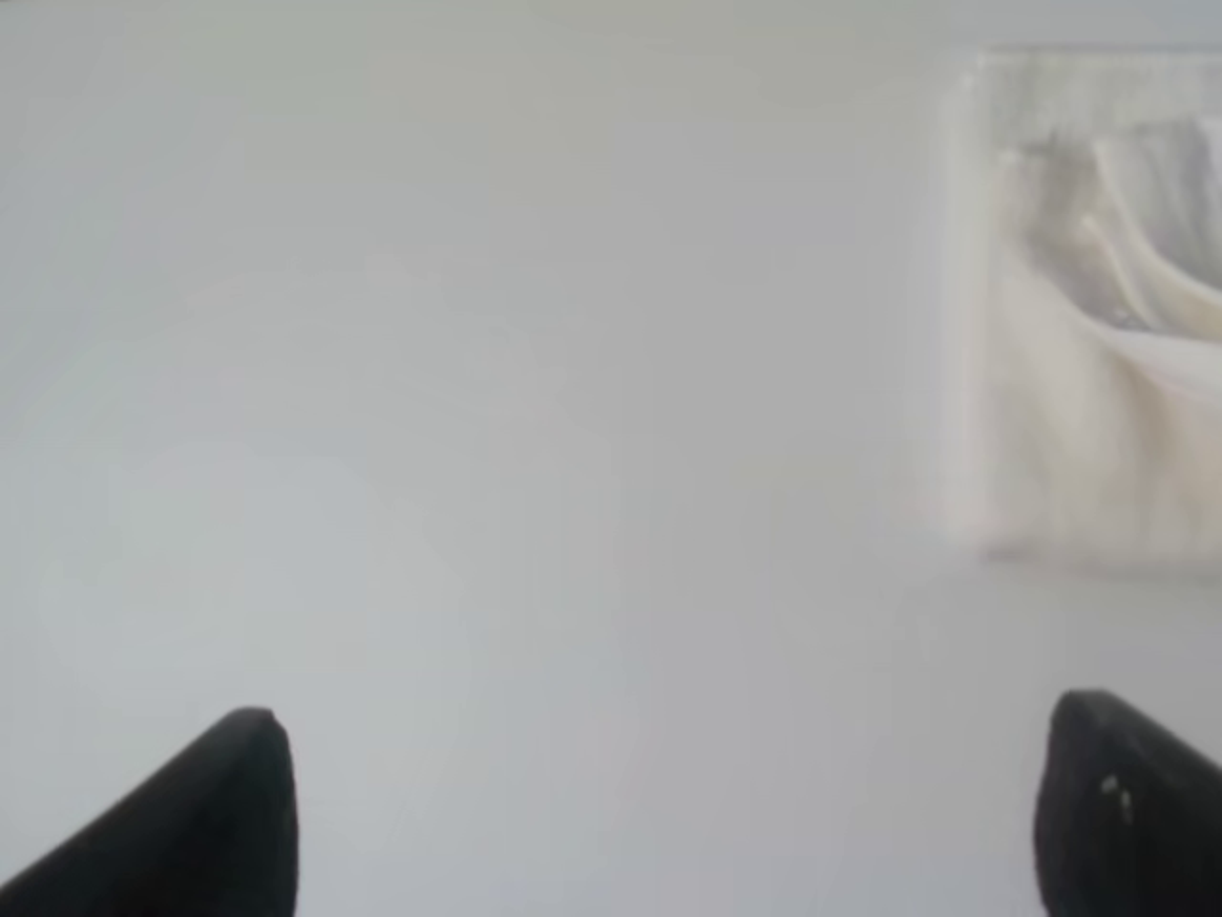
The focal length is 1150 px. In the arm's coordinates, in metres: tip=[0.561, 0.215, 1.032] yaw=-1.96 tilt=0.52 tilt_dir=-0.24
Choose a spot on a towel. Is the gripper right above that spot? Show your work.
Towel: at (1093, 325)
Going straight down, the gripper lands at: (699, 641)
Error right in the picture: about 0.132 m
Error up in the picture: about 0.104 m
Picture right, in the arm's axes = (cos(yaw), sin(yaw)) = (cos(-1.96), sin(-1.96)) = (-0.379, -0.925)
Picture up, in the arm's axes = (-sin(yaw), cos(yaw)) = (0.925, -0.379)
Move = error right * picture right + error up * picture up = 0.132 * (-0.379, -0.925) + 0.104 * (0.925, -0.379) = (0.046, -0.162) m
Goal = tip + move = (0.561, 0.215) + (0.046, -0.162) = (0.607, 0.053) m
Distance to move = sqrt(0.046^2 + (-0.162)^2) = 0.168 m
Lined up (within 0.02 m)? 0.168 >= 0.02, so no
